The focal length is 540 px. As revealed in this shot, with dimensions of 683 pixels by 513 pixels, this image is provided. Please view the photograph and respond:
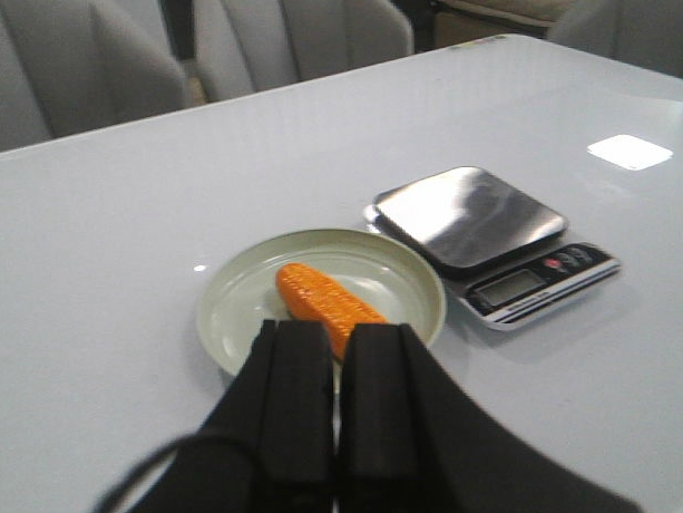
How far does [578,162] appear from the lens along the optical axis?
2.165 feet

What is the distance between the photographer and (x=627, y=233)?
541 mm

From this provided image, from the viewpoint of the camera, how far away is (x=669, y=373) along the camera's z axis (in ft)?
1.321

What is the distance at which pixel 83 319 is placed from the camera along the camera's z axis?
1.583 ft

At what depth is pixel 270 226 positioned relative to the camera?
1.917 feet

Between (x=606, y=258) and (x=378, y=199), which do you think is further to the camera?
(x=378, y=199)

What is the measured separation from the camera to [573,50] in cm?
99.1

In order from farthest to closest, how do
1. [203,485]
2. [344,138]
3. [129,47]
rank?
[129,47] → [344,138] → [203,485]

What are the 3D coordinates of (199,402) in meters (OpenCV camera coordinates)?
(-0.102, 0.105, 0.401)

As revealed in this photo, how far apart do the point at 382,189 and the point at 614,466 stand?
0.375 m

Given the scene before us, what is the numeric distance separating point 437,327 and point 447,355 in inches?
1.24

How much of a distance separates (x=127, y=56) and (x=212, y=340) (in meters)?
0.786

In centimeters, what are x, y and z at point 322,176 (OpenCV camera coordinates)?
(-2.3, -9.8, 66.8)

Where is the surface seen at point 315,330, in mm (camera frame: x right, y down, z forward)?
(-5, 15, 110)

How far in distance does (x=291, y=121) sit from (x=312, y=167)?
0.160 meters

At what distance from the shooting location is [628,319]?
44.7 cm

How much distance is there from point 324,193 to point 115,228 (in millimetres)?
235

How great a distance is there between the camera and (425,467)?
0.076 meters

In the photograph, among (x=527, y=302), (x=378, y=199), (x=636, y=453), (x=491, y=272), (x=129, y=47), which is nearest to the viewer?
(x=636, y=453)

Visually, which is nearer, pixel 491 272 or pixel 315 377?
pixel 315 377

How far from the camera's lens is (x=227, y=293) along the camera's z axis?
0.470 m

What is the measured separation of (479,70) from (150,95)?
60.8 cm

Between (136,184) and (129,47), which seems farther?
(129,47)
